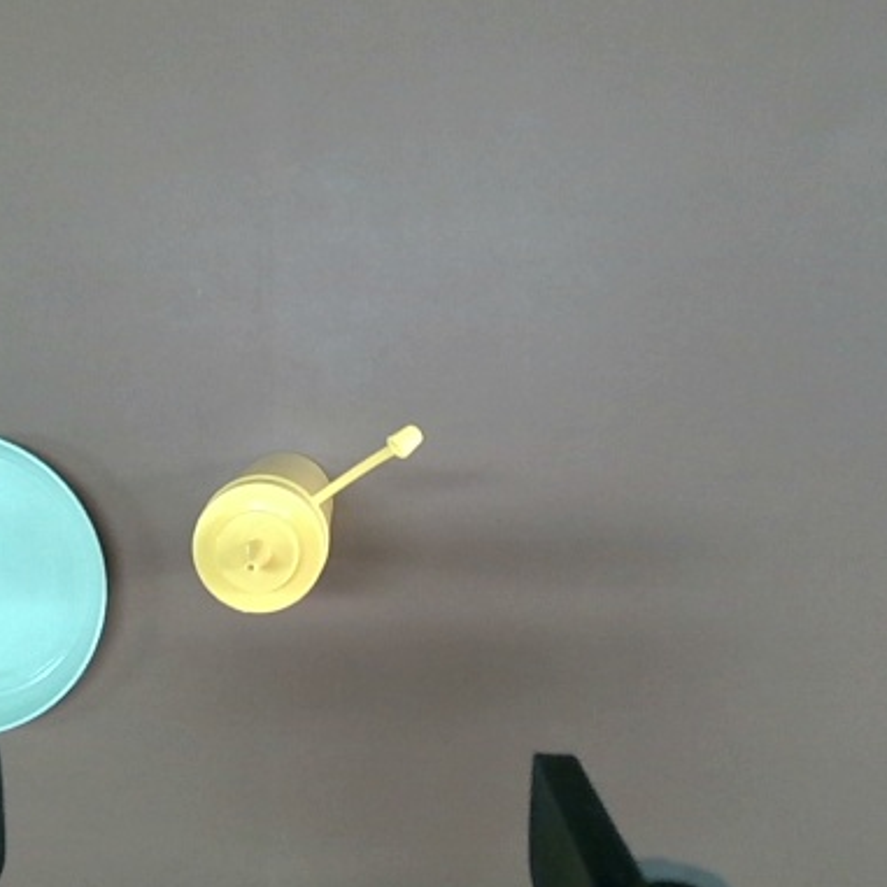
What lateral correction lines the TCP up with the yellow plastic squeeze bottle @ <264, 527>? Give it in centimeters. 1.8 left
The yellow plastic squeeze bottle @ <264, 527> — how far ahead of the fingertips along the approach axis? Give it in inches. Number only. 9.6
